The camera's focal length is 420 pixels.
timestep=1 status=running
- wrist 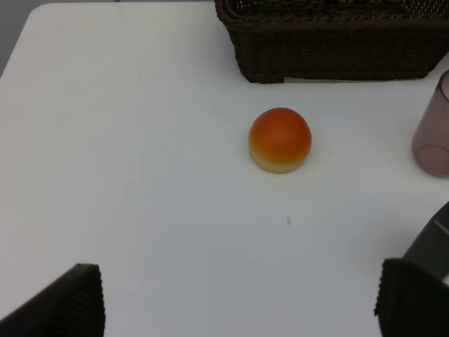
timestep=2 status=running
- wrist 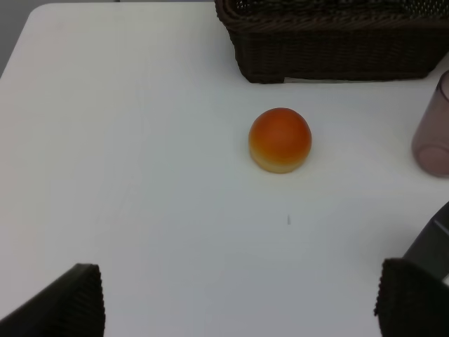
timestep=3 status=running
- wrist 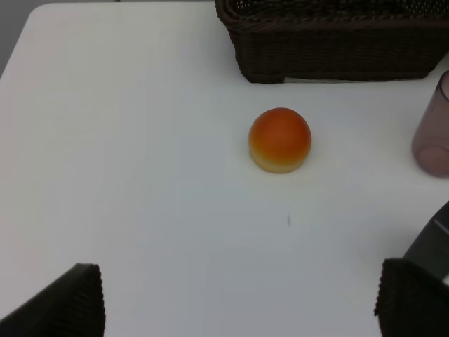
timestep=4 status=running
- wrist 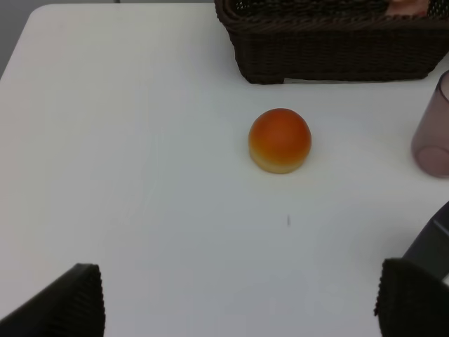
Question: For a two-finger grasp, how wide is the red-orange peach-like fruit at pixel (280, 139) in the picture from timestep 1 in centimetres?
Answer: 6.4 centimetres

